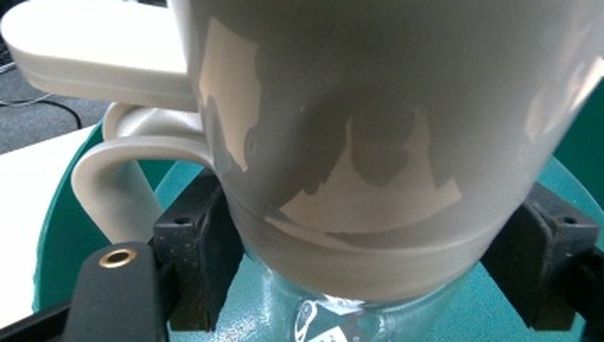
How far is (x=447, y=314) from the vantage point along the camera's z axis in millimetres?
173

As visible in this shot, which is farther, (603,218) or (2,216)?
(2,216)

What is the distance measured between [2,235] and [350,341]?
0.234 meters

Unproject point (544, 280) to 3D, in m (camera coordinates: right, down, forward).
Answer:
(0.045, 0.020, 0.066)

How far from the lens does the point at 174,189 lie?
22.6 centimetres

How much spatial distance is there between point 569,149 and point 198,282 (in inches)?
9.56

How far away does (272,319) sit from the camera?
0.572 ft

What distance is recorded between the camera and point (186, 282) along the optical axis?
0.069 m

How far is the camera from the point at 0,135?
1.257 meters

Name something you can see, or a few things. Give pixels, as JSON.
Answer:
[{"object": "loop handle", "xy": [117, 189]}]

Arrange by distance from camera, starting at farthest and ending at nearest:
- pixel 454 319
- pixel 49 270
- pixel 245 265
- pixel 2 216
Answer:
pixel 2 216
pixel 245 265
pixel 454 319
pixel 49 270

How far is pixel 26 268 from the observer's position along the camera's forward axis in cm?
23.1

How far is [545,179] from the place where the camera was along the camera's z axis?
223 millimetres

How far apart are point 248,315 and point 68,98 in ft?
4.935

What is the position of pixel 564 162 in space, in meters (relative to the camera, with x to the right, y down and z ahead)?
(0.168, -0.005, 0.225)

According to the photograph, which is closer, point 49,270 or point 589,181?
point 49,270

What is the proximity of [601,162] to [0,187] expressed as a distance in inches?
15.64

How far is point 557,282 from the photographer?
2.59 inches
